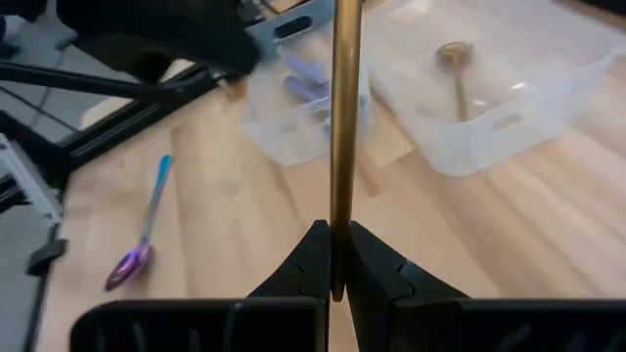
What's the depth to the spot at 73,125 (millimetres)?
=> 603 millimetres.
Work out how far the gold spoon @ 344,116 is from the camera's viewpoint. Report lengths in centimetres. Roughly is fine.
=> 9 centimetres.
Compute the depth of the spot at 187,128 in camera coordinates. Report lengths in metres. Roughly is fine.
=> 0.49 metres.
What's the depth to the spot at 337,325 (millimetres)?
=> 258 millimetres.
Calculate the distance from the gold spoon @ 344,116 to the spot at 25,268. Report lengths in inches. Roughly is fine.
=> 22 inches.
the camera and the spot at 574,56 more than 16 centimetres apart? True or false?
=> True.
